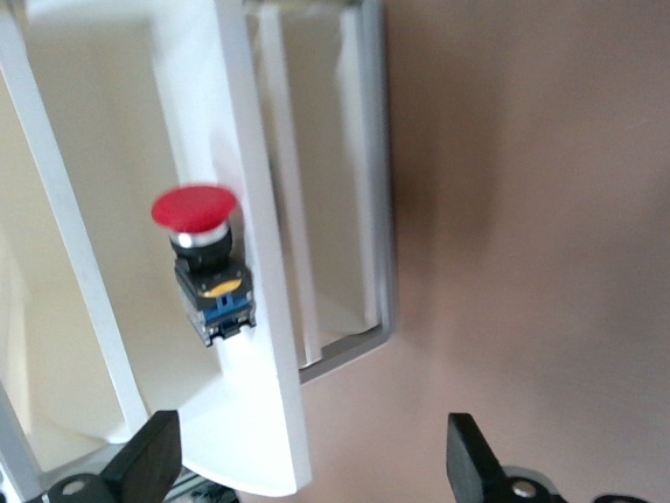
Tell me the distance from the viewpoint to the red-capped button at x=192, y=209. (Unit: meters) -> 0.215 meters
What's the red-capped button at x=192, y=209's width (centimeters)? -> 3.9 centimeters
